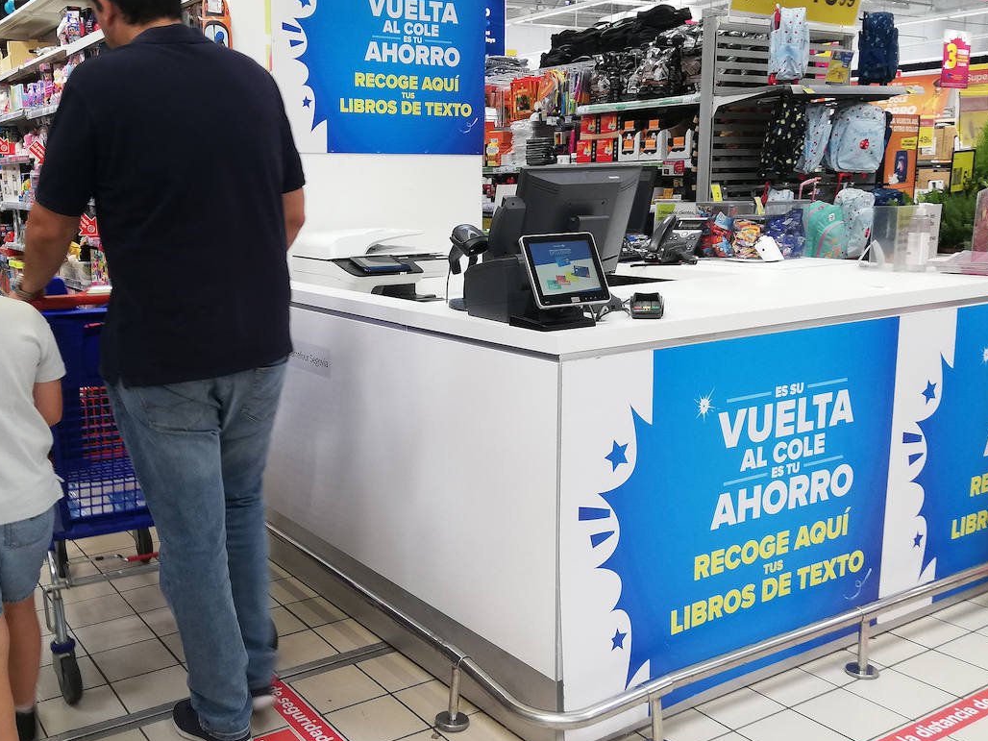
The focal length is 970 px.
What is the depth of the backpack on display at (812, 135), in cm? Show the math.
Edges: (821, 103), (808, 174)
True span ≈ 39.4 cm
Span in the image = √((821 − 808)² + (174 − 103)²) = 72 px
Depth = focal length × true span / span in the image = 970 × 39.4 / 72 = 530.8 cm
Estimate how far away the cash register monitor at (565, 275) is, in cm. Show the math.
Edges: (521, 238), (610, 299)
True span ≈ 25.5 cm
Span in the image = √((610 − 521)² + (299 − 238)²) = 108 px
Depth = focal length × true span / span in the image = 970 × 25.5 / 108 = 229.0 cm
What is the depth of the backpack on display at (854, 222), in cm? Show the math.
Edges: (854, 188), (851, 258)
True span ≈ 29.7 cm
Span in the image = √((854 − 851)² + (258 − 188)²) = 70 px
Depth = focal length × true span / span in the image = 970 × 29.7 / 70 = 411.6 cm
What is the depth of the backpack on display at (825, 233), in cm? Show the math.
Edges: (821, 201), (821, 257)
True span ≈ 24.0 cm
Span in the image = 257 − 201 = 56 px
Depth = focal length × true span / span in the image = 970 × 24.0 / 56 = 415.7 cm
